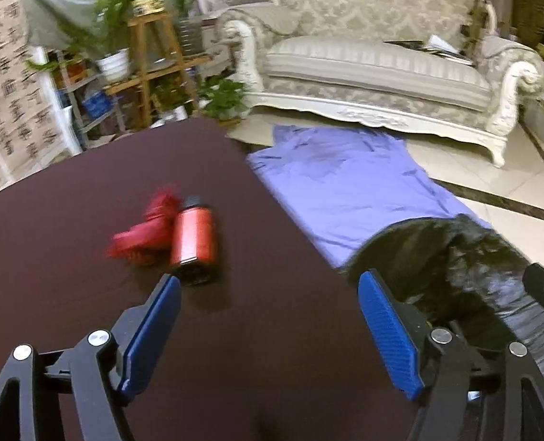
Depth of pixel [38, 217] from the viewer, in cm?
24.1 cm
Looking at this photo, what's the depth of pixel [324, 99], in cm?
148.0 cm
Distance between pixel [149, 199] and pixel [455, 119] please
(Unit: cm)
153.7 cm
